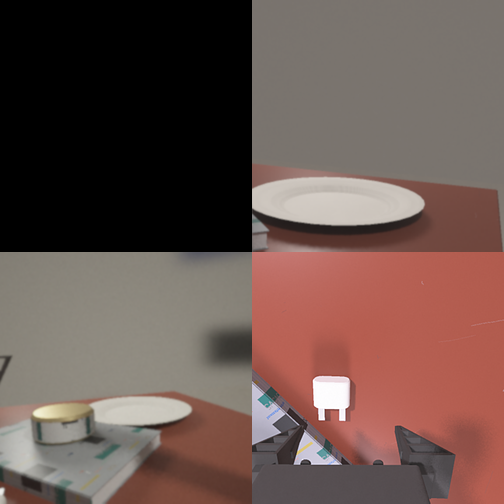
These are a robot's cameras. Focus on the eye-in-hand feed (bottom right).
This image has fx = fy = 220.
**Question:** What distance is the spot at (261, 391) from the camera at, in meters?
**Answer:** 0.213 meters

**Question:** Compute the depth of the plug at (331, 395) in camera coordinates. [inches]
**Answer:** 8.6 inches

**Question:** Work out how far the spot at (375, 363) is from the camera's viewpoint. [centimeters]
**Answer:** 23.1 centimeters

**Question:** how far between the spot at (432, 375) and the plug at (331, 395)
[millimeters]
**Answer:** 107 millimeters

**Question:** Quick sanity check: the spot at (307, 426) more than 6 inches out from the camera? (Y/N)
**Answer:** Y

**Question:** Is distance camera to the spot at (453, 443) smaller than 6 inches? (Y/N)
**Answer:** N

